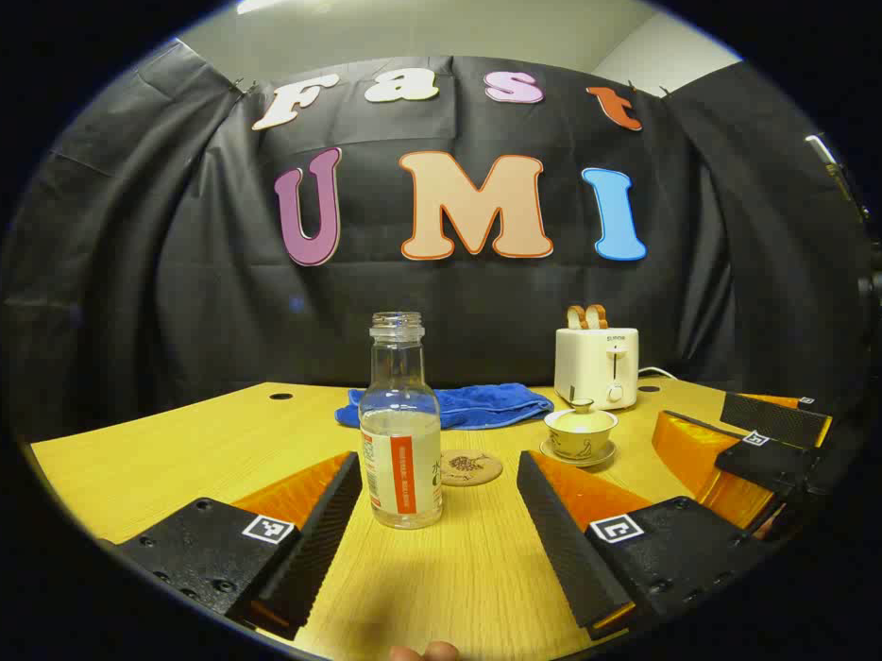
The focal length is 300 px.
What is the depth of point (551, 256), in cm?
63.4
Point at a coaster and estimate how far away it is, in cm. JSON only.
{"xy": [471, 468], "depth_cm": 29.9}
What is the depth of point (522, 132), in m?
0.611
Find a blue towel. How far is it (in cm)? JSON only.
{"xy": [480, 407], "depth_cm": 47.8}
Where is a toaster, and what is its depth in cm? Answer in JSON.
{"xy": [597, 350], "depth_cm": 45.8}
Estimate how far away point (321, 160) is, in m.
0.623
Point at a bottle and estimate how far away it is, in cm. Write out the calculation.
Position in the image: (399, 407)
Edge pixels: (359, 422), (440, 418)
Size in the image = sqrt((440 - 359)**2 + (422 - 418)**2) = 81 px
Physical size ~ 5.5 cm
Depth = focal length * physical size / size in the image = 300 * 5.5 / 81 = 20.4 cm
